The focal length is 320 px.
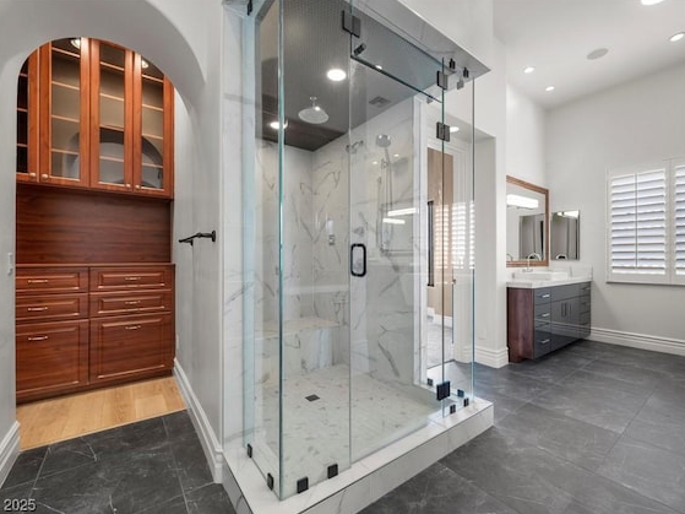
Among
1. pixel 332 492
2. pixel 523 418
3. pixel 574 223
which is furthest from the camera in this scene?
pixel 574 223

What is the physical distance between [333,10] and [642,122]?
4.12m

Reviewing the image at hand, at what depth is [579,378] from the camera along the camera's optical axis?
2831 mm

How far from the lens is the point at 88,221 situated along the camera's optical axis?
10.1ft

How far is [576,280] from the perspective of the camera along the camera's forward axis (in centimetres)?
384

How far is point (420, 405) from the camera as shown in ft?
7.25

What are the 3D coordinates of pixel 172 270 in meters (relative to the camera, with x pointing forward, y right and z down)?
(3.12, -1.58, 0.13)

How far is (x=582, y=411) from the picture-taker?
2224 mm

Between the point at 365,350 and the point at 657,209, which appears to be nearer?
the point at 365,350

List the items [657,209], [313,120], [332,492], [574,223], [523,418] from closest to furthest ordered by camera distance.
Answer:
[332,492]
[523,418]
[313,120]
[657,209]
[574,223]

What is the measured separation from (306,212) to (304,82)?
955 mm

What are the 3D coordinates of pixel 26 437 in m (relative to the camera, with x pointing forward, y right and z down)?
(2.08, -1.92, 1.10)

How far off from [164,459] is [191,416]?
431 mm

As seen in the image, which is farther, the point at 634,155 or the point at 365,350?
the point at 634,155

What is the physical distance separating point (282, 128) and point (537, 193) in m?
4.05

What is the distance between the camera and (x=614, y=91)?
393 centimetres

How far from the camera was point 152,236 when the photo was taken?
11.0 feet

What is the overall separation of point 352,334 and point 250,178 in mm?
1482

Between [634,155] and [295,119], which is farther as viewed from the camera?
[634,155]

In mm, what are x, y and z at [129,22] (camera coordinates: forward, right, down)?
(1729, -1090, -1202)

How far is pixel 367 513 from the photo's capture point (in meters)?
1.39

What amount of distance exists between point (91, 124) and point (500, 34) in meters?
3.80

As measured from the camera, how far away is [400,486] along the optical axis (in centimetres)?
154
